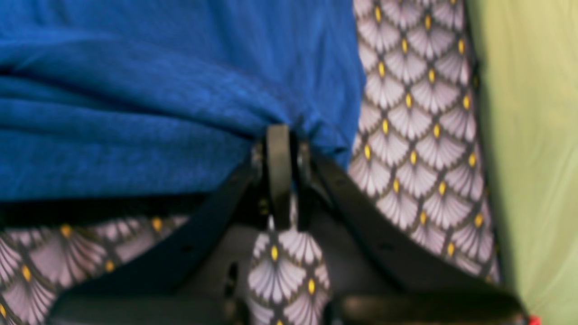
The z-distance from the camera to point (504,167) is 16.6 cm.
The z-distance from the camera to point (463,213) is 16.3 cm.
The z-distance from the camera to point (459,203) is 16.4 cm.
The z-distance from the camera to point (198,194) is 11.7 cm.
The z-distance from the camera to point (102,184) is 10.6 cm.
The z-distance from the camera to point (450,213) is 16.2 cm.
